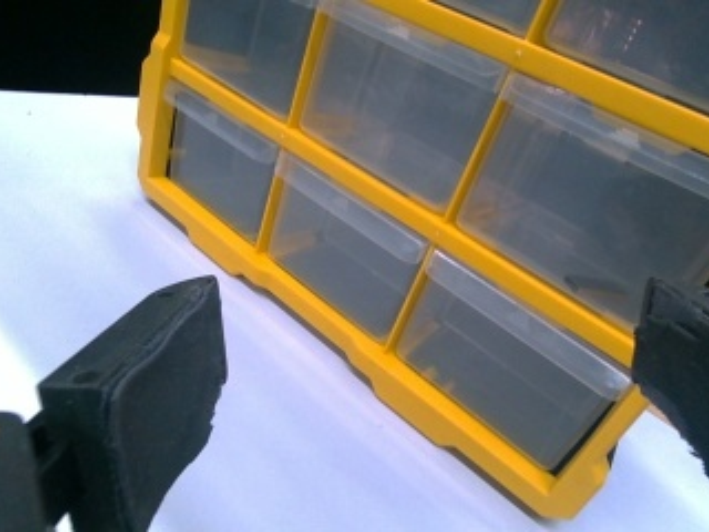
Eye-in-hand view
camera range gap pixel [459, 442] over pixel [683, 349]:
19.1cm
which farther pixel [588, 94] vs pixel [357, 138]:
pixel [357, 138]
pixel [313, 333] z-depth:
33.4cm
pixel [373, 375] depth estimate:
29.9cm
